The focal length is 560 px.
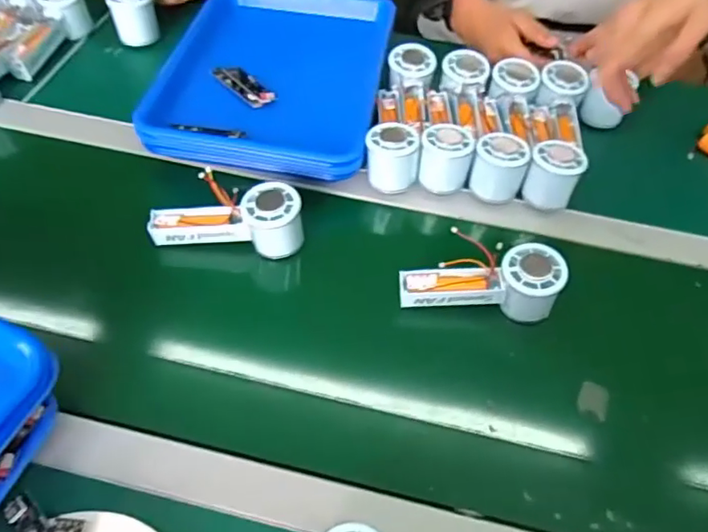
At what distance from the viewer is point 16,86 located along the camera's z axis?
0.722 metres

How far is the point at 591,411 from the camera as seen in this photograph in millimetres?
507

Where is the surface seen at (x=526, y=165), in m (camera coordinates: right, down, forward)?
(0.186, -0.107, 0.599)

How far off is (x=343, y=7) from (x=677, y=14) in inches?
17.42

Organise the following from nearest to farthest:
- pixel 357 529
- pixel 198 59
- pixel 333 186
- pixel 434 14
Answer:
pixel 357 529
pixel 333 186
pixel 198 59
pixel 434 14

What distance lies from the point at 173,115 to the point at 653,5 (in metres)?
0.483

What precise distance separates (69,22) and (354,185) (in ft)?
1.574

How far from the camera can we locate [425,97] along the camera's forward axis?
67.6 centimetres

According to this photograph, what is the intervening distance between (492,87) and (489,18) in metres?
0.112

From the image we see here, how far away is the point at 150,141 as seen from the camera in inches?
24.11

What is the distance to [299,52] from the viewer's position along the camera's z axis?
2.373 ft

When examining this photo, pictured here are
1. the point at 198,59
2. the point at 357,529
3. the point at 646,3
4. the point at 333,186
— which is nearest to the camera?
the point at 357,529

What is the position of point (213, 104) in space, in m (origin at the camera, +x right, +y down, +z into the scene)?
(-0.164, -0.188, 0.652)

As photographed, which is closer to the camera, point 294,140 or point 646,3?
point 646,3

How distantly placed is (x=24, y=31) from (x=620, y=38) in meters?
0.723

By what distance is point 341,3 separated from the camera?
0.772 meters

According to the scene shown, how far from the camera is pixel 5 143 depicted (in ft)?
2.423

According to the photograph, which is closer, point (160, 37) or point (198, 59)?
point (198, 59)

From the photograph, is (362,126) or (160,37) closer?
(362,126)

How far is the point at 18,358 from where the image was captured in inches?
16.17

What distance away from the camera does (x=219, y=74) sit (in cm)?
68.3

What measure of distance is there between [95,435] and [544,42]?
0.674 metres

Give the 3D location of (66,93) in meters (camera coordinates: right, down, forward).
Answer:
(-0.383, -0.229, 0.743)
